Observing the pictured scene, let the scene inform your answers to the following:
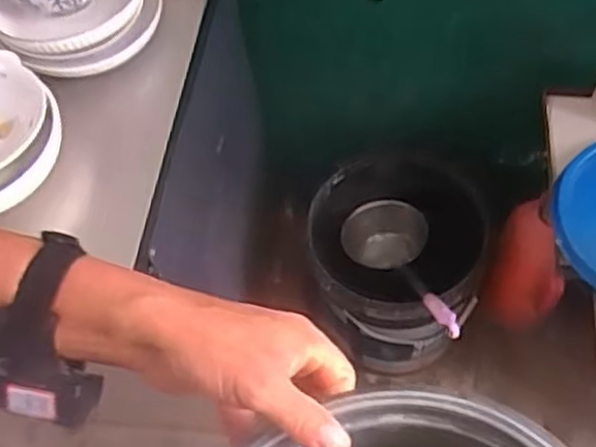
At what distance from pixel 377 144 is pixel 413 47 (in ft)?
0.80

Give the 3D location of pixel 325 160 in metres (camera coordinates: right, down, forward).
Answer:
(0.058, -0.125, 1.519)

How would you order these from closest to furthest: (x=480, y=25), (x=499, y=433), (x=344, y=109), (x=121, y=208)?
(x=499, y=433), (x=121, y=208), (x=480, y=25), (x=344, y=109)

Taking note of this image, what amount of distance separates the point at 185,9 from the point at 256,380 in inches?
30.45

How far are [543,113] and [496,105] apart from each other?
8.1 centimetres

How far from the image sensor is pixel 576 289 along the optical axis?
139.6 centimetres

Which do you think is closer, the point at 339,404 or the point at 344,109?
the point at 339,404

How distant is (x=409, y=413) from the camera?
449mm

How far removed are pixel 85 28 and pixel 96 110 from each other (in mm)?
112

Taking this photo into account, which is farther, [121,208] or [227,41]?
[227,41]

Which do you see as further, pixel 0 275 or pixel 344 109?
pixel 344 109

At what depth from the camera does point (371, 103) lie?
131.8cm

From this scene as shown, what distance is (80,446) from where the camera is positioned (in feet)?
4.89

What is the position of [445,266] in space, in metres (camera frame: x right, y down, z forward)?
(0.303, 0.088, 1.511)

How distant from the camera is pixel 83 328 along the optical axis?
441 mm

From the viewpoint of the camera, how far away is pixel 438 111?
4.202 feet

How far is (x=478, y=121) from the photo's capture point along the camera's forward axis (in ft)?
4.19

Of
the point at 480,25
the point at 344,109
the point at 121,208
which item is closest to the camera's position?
the point at 121,208

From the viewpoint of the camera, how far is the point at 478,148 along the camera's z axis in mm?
1323

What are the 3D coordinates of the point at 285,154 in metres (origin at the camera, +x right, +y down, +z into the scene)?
(-0.023, -0.142, 1.578)

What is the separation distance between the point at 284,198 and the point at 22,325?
4.156 feet

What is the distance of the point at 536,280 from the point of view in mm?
1380

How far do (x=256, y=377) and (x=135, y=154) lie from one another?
1.977 ft
